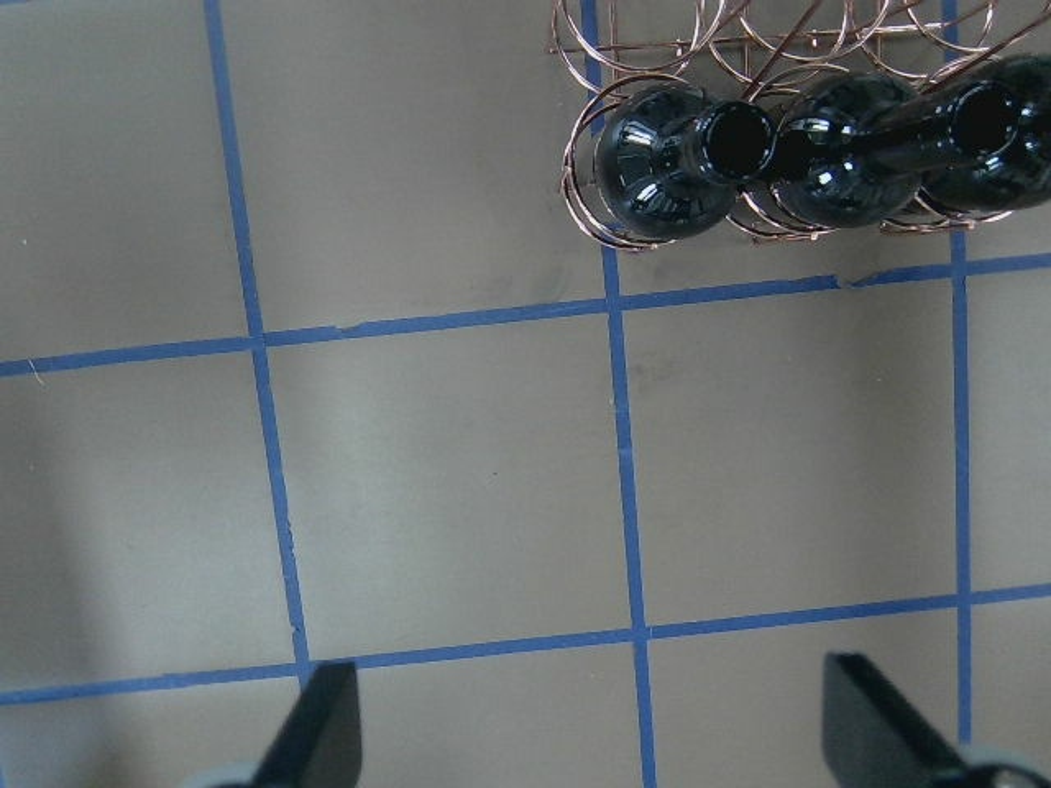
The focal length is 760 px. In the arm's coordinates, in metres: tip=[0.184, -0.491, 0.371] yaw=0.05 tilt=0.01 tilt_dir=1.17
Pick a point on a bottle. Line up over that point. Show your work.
Bottle: at (695, 151)
Going straight down, the gripper lands at: (545, 435)
Gap right in the picture ≈ 0.049 m
Gap up in the picture ≈ 0.134 m
Picture right, in the arm's axes = (cos(yaw), sin(yaw)) = (cos(0.05), sin(0.05)) = (0.999, 0.050)
Picture up, in the arm's axes = (-sin(yaw), cos(yaw)) = (-0.050, 0.999)
Move = gap right × picture right + gap up × picture up = 0.049 × (0.999, 0.050) + 0.134 × (-0.050, 0.999) = (0.042, 0.136) m
Goal = tip + move = (0.184, -0.491) + (0.042, 0.136) = (0.226, -0.355) m
Length of the move = √(0.042² + 0.136²) = 0.142 m
Lined up to begin with (within 0.02 m)? 0.142 ≥ 0.02, so no
